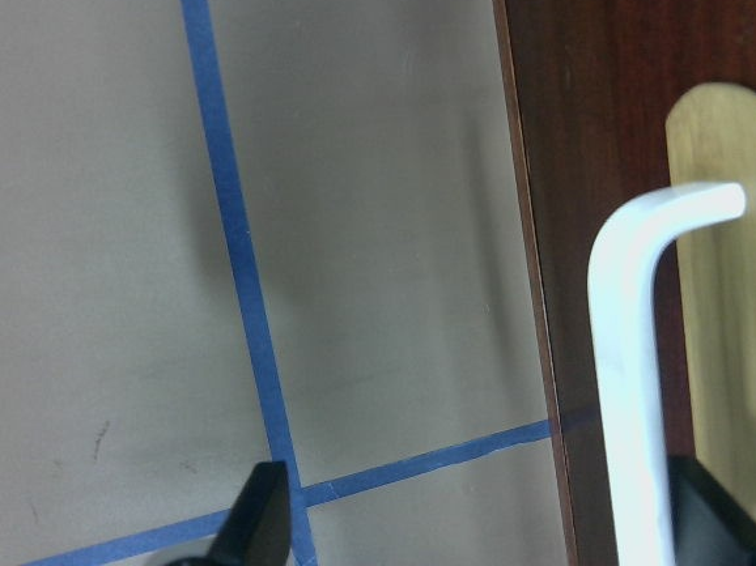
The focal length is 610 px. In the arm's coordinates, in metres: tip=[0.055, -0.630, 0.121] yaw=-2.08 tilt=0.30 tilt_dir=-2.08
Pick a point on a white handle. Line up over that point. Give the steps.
White handle: pixel (632, 239)
Spot straight below the gripper: (370, 352)
Error right in the picture ≈ 0.033 m
Error up in the picture ≈ 0.062 m
Picture right, in the arm's axes = (cos(yaw), sin(yaw)) = (cos(-2.08), sin(-2.08)) = (-0.487, -0.873)
Picture up, in the arm's axes = (-sin(yaw), cos(yaw)) = (0.873, -0.487)
Move = error right × picture right + error up × picture up = 0.033 × (-0.487, -0.873) + 0.062 × (0.873, -0.487) = (0.038, -0.059) m
New position = tip + move = (0.055, -0.630) + (0.038, -0.059) = (0.093, -0.689) m
Distance to move = √(0.038² + (-0.059)²) = 0.070 m
Lined up before the move (within 0.02 m)? 0.070 ≥ 0.02, so no
